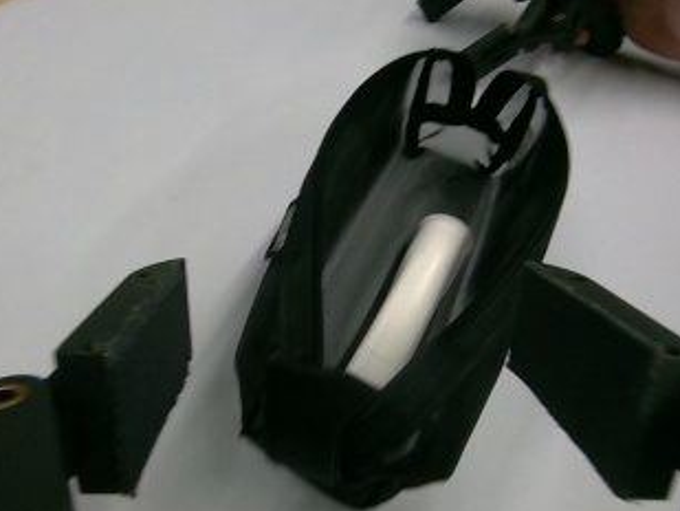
When point 254,311 and point 516,120 are compared by camera distance, the farther is point 516,120.
The z-distance from the camera to point 196,351 is 195 mm.
Behind point 483,437, at a greater camera distance, sits point 146,126, by 88 mm.
Measured from the camera, point 518,91 is 245 mm away.
In this image, the depth of point 476,115 is roughly 263 mm.
